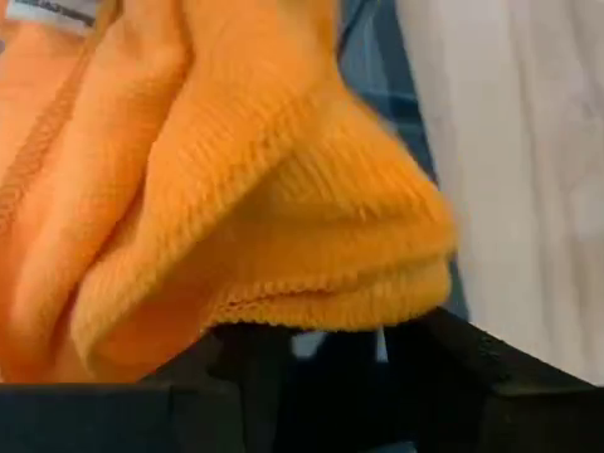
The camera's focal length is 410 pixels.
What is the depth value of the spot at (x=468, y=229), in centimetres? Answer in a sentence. The depth is 12.9 cm.
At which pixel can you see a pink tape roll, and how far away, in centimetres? I can't spot any pink tape roll.
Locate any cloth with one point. (x=223, y=189)
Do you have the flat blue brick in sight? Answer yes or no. no
